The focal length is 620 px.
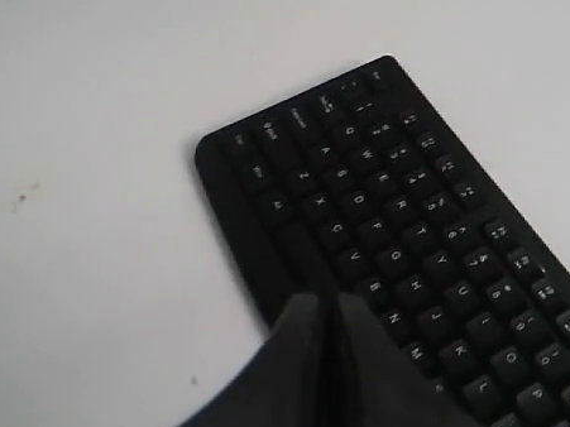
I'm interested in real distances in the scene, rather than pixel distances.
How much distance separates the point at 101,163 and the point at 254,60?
12.1 cm

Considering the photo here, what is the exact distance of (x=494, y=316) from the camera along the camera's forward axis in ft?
0.998

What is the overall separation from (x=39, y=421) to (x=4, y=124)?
184 mm

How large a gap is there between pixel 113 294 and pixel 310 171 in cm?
12.5

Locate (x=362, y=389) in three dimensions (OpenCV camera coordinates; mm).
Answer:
(10, 23, 81)

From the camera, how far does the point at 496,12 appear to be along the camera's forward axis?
17.15 inches

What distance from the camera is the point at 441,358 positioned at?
11.58 inches

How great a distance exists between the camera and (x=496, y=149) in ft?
1.242

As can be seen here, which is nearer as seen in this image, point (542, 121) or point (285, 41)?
point (542, 121)

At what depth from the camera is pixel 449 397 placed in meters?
0.286

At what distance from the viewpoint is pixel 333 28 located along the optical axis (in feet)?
1.408

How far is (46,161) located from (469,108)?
263mm

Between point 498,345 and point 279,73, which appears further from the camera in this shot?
point 279,73

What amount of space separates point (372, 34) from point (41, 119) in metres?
0.222

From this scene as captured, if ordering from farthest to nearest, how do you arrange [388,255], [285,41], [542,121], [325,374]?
[285,41], [542,121], [388,255], [325,374]

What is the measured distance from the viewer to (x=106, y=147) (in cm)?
38.3

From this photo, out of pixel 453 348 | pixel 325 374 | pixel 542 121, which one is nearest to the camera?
pixel 325 374

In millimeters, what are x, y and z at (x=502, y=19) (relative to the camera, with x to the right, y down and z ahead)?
(154, -137, 431)

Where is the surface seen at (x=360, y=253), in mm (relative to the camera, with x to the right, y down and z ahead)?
(40, 21, 323)

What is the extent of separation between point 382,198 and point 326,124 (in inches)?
2.31

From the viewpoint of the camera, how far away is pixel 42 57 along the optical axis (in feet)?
1.377

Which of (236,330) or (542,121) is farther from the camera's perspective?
(542,121)

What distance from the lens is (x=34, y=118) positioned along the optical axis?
0.395 m
